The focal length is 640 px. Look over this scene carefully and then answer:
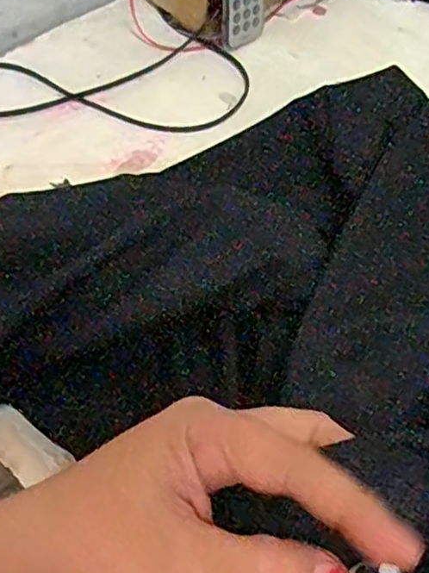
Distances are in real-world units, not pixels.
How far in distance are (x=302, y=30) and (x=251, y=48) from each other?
0.049m

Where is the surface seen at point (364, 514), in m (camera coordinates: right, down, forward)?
(0.045, 0.068, 0.196)

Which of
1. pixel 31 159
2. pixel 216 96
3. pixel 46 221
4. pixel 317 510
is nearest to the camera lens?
pixel 317 510

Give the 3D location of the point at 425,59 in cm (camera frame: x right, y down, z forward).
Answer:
(16.7, -18.1, 50.1)

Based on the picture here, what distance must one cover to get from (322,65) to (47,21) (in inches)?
8.50

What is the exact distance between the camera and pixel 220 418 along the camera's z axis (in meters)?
0.215

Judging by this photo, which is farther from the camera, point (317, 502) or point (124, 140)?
point (124, 140)

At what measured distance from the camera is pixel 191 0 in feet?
1.545

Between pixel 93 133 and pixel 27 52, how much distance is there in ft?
0.305

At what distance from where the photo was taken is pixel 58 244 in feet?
1.187

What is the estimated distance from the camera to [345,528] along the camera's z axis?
195 millimetres

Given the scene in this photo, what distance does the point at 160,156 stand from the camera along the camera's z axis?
0.433m

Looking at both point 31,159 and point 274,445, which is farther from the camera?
point 31,159

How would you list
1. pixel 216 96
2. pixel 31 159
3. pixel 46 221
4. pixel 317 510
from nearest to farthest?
pixel 317 510 → pixel 46 221 → pixel 31 159 → pixel 216 96

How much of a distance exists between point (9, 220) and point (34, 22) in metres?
0.209

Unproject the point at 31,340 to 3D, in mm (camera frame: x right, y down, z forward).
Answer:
(-100, 29, 354)

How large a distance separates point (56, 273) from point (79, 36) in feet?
0.715

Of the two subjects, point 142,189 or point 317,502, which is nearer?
point 317,502

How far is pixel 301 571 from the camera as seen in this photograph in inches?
7.65

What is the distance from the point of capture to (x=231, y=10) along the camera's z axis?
466 millimetres

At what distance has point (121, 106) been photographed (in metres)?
0.453

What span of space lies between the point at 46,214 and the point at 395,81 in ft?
0.848

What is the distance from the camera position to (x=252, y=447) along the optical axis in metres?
0.207
